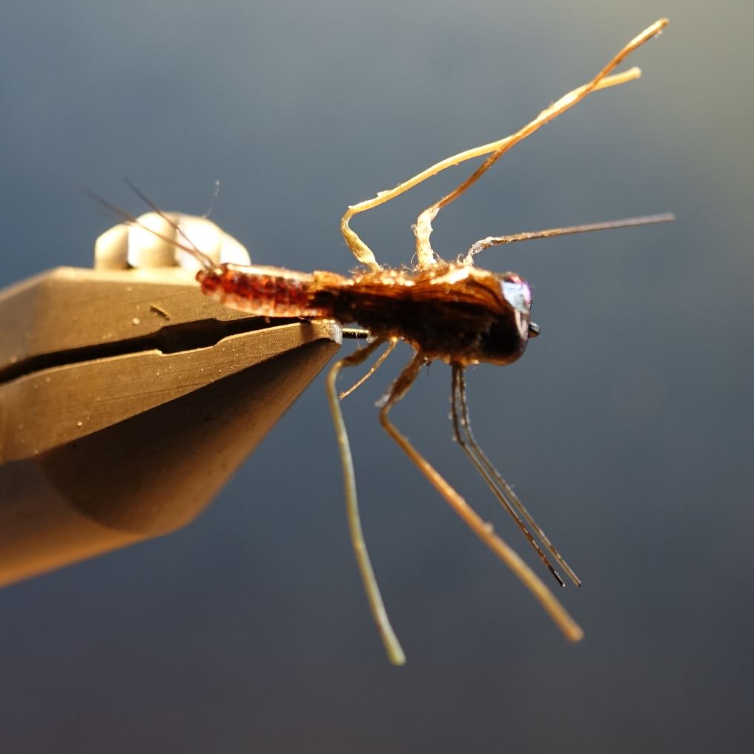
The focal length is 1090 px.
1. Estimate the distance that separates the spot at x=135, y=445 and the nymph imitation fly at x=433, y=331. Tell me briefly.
My estimate is 1.2cm.
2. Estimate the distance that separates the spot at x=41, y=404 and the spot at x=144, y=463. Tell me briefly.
My estimate is 0.4cm.
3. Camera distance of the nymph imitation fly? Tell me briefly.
The nymph imitation fly sits about 4.0cm away.
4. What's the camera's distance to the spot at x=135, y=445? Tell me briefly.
Looks like 3.9cm.
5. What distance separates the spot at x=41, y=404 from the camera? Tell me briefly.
Close to 3.8cm.
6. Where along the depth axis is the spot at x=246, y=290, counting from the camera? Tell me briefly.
3.9cm from the camera.
